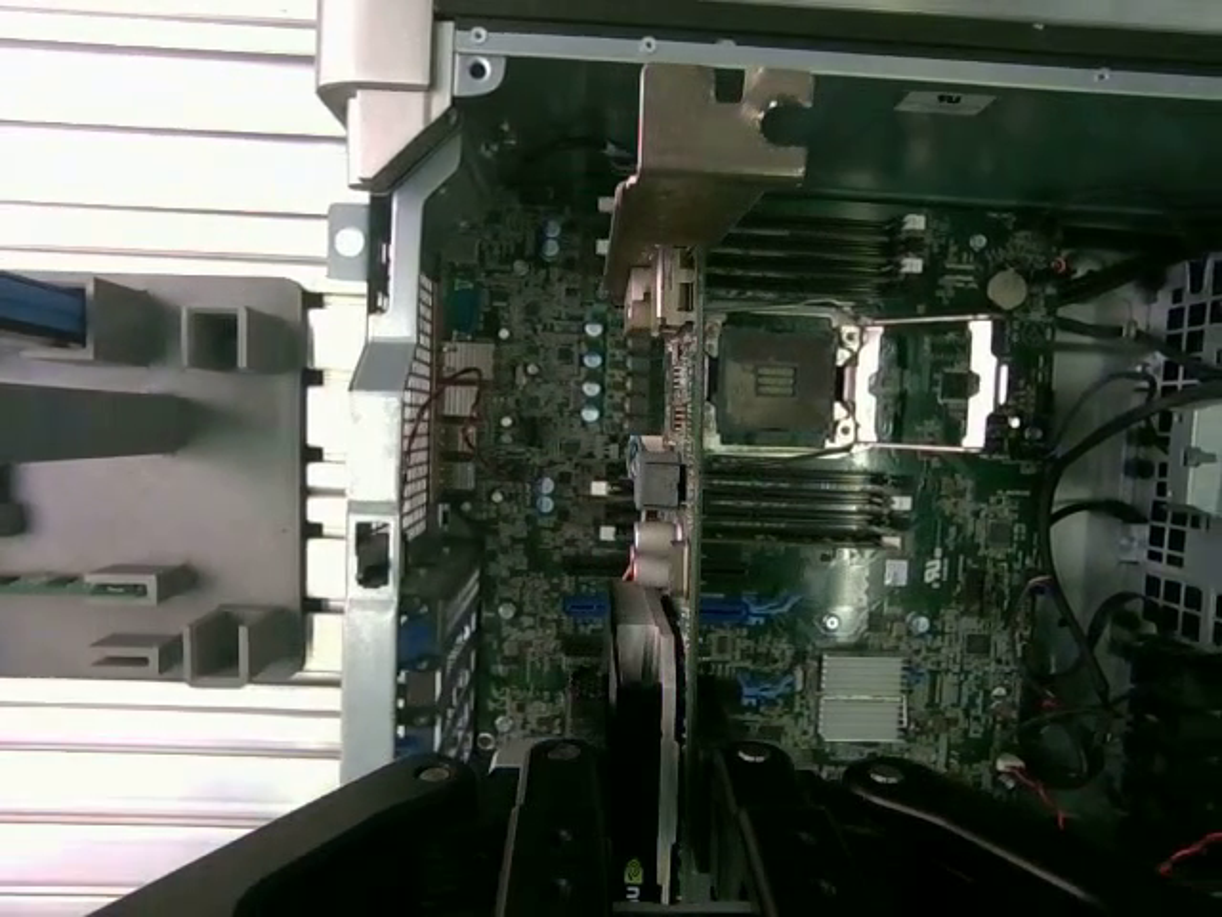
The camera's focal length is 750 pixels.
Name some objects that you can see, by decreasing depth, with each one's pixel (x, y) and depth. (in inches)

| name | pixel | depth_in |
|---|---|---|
| green circuit board | [539, 474] | 14.8 |
| blue plastic part | [755, 690] | 14.8 |
| blue plastic part | [417, 642] | 10.4 |
| blue plastic part | [405, 746] | 10.4 |

